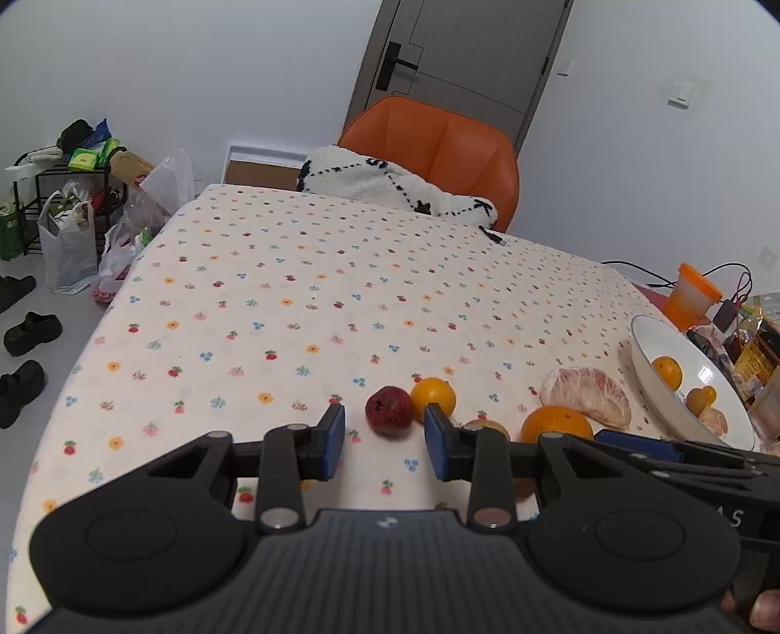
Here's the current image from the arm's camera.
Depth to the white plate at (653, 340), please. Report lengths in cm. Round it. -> Close to 34 cm.
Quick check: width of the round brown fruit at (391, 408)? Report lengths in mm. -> That'd be about 24 mm.
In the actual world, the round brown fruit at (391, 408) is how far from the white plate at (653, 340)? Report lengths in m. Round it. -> About 0.35 m.
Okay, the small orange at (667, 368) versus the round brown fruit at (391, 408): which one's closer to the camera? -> Going with the round brown fruit.
